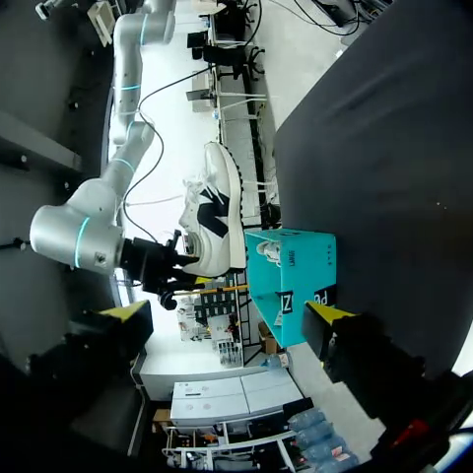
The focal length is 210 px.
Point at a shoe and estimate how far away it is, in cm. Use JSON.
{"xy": [210, 221], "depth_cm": 39.4}
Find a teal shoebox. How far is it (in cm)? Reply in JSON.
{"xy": [304, 276], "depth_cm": 46.0}
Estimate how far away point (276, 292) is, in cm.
86.8
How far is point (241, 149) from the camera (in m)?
3.330
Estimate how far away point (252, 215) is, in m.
3.336
